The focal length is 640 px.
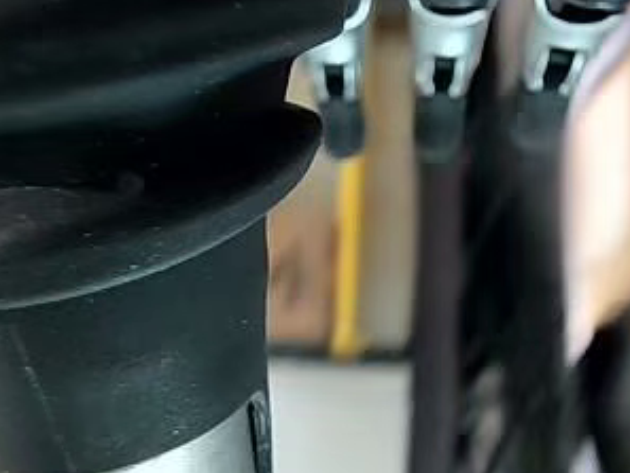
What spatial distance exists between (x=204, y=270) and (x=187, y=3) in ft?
0.11

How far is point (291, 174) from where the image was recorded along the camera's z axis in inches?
2.89

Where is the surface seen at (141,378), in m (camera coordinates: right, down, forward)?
(-0.021, 0.017, 0.080)

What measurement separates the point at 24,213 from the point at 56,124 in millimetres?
10

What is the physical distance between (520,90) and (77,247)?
12.2cm

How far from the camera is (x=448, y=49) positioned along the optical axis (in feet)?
0.49

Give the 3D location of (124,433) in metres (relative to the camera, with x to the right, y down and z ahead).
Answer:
(-0.024, 0.025, 0.083)

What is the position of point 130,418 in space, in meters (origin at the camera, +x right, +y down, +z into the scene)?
(-0.023, 0.023, 0.083)

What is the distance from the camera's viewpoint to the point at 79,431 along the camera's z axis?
0.08 m

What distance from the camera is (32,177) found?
6.1cm

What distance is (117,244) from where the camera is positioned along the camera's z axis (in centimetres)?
6.2

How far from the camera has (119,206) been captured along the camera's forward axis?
0.205ft

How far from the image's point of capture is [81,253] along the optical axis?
61 mm

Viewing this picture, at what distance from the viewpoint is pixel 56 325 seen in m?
0.07

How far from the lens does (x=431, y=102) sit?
0.17 meters
